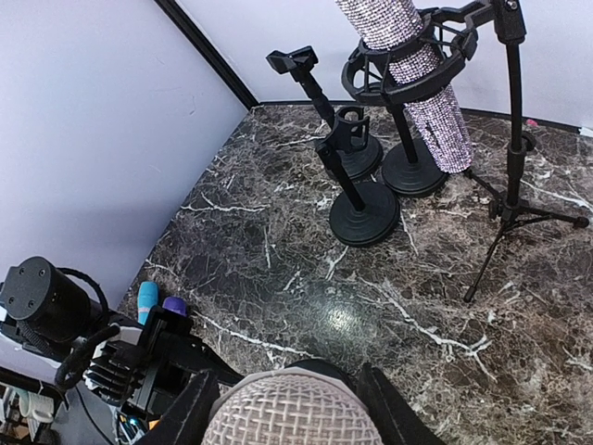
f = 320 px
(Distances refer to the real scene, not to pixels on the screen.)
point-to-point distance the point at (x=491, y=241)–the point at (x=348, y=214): 213 mm
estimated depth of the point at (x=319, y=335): 417 mm
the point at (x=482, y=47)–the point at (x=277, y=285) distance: 499 mm
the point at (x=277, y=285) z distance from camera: 499 mm
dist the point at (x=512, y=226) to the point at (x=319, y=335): 297 mm
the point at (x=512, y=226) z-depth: 336 mm
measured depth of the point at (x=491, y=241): 356 mm
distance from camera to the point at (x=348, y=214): 473 mm
